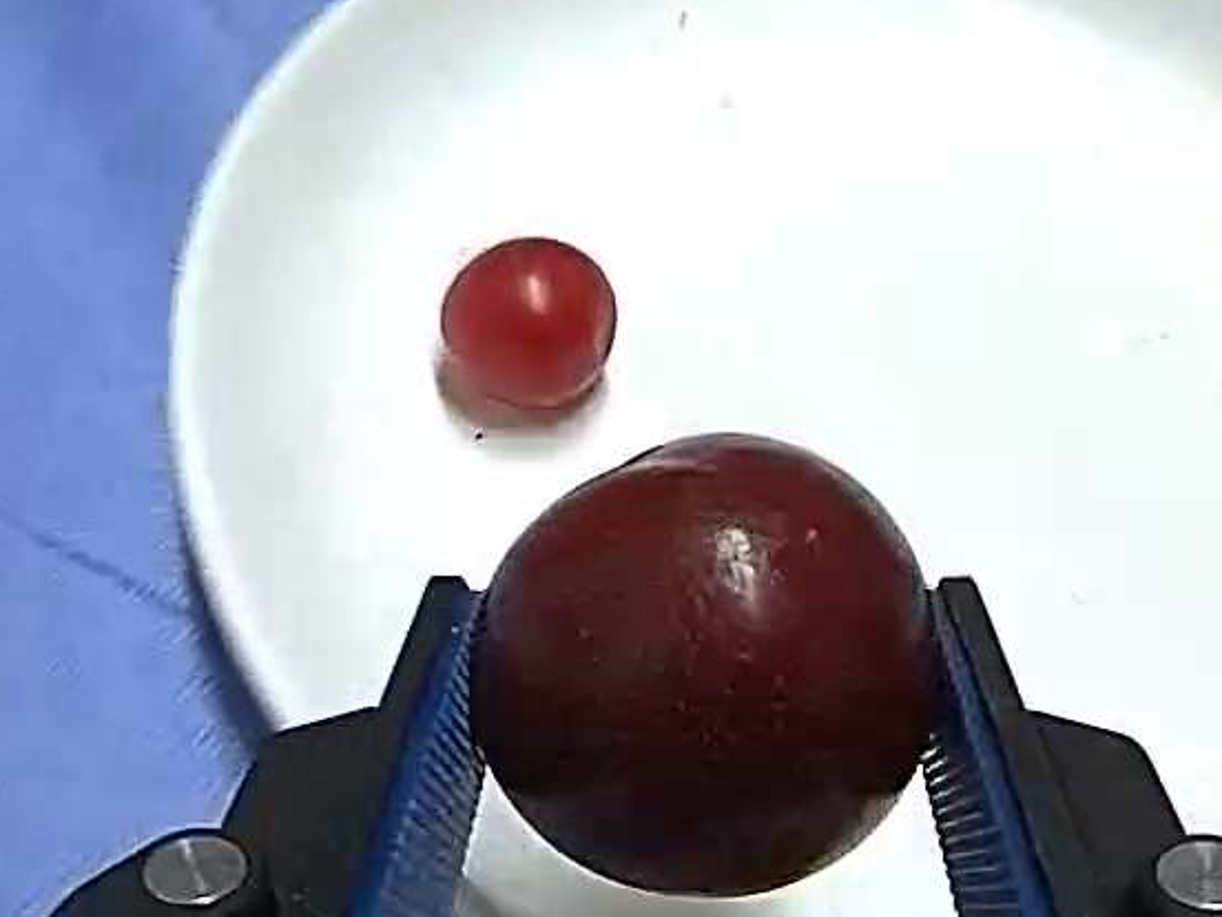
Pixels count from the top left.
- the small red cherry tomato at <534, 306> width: 2.7 cm.
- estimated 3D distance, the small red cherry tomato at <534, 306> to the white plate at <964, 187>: 10.5 cm.
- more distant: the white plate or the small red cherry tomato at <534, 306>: The white plate.
